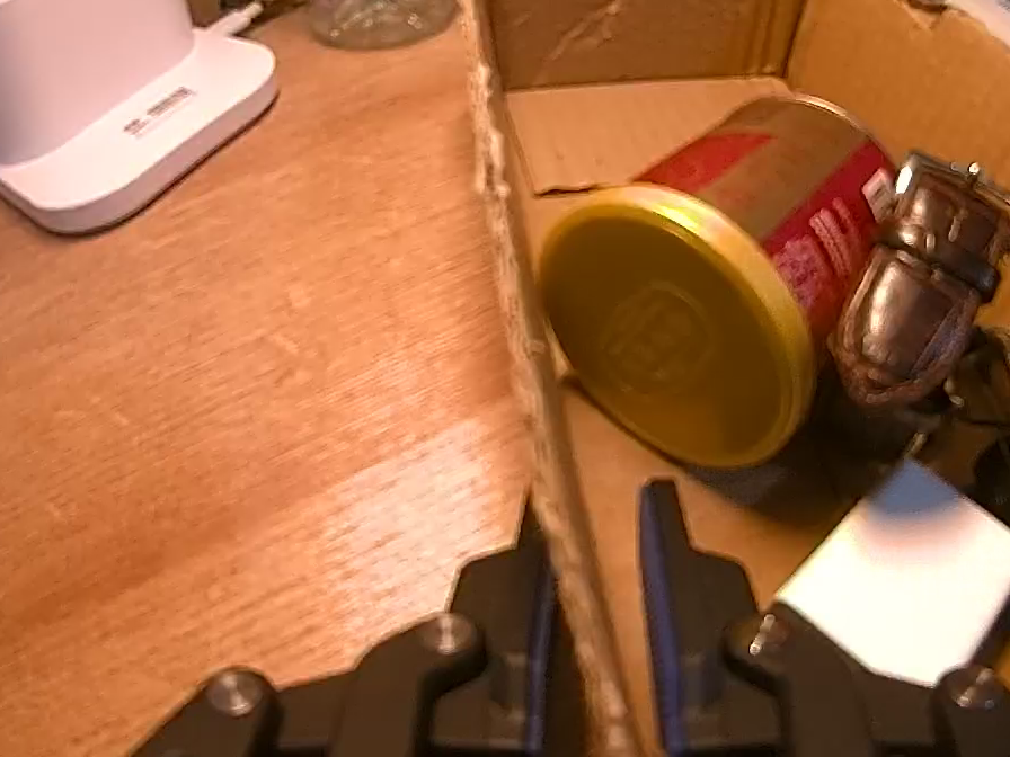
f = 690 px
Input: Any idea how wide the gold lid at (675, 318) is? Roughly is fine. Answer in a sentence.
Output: A grasp on the gold lid at (675, 318) requires a jaw opening of about 54 mm.
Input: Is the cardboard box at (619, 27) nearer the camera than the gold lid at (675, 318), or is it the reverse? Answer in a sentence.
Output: Comparing the cardboard box at (619, 27) and the gold lid at (675, 318), the smaller distance from the camera belongs to the gold lid.
